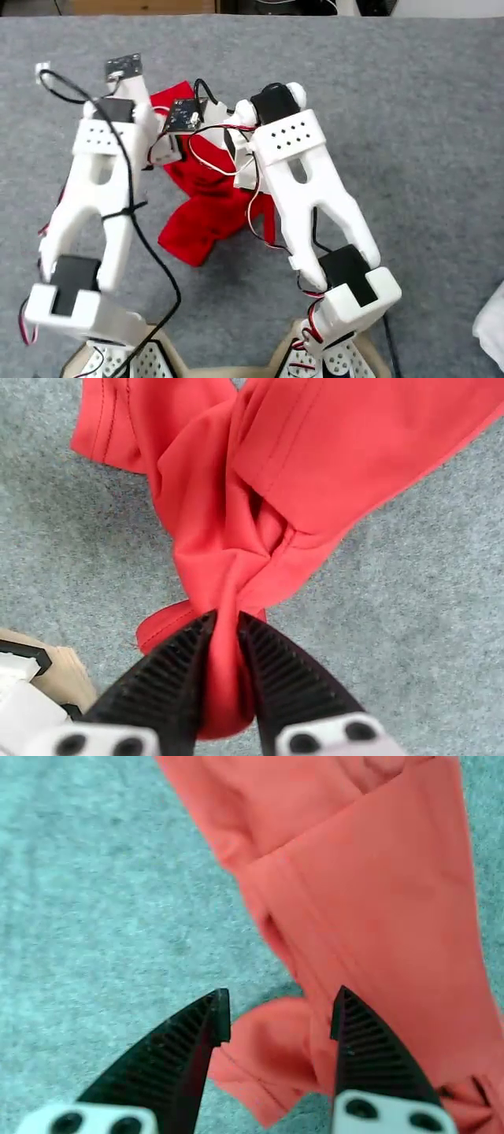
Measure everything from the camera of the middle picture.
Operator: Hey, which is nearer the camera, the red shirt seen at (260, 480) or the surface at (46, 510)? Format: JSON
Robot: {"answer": "red shirt seen at (260, 480)"}
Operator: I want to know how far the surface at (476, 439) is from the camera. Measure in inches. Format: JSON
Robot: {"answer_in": 7.9}
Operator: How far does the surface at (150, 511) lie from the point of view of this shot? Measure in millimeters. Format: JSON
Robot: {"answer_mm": 213}
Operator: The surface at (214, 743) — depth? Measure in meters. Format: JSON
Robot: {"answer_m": 0.298}
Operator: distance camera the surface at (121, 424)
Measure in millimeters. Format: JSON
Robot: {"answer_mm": 179}
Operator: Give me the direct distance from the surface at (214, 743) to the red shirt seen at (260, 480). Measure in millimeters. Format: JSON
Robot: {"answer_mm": 243}
